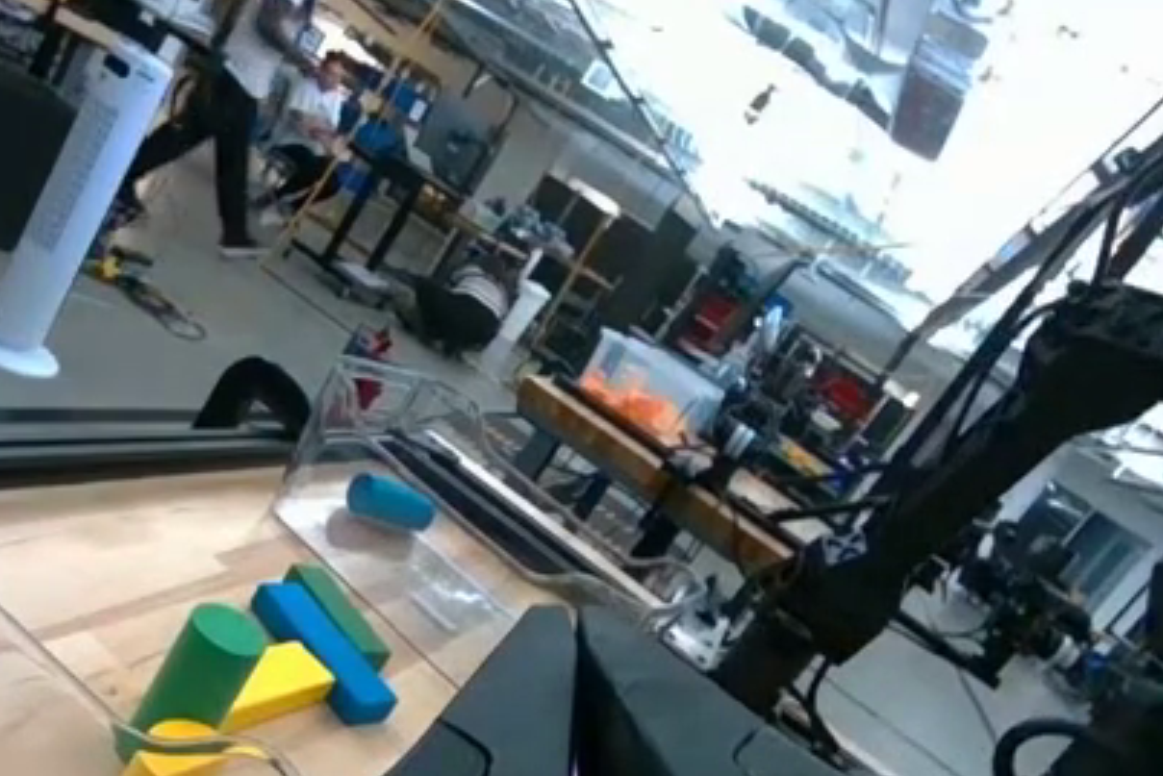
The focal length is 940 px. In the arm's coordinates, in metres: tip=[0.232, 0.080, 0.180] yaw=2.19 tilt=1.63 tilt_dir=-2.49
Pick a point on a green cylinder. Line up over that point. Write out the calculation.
Green cylinder: pixel (214, 653)
Spot straight below the gripper: below the image
Gap right in the image ≈ -0.043 m
Gap up in the image ≈ 0.194 m
Image right, in the arm's axes = (cos(yaw), sin(yaw)) = (cos(2.19), sin(2.19)) = (-0.580, 0.814)
Image up, in the arm's axes = (-sin(yaw), cos(yaw)) = (-0.814, -0.580)
Move = gap right · image right + gap up · image up = -0.043 · (-0.580, 0.814) + 0.194 · (-0.814, -0.580) = (-0.133, -0.148) m
New position = tip + move = (0.232, 0.080) + (-0.133, -0.148) = (0.099, -0.068) m
Length of the move = √((-0.133)² + (-0.148)²) = 0.199 m
Lined up already (within 0.02 m)? 0.199 ≥ 0.02, so no
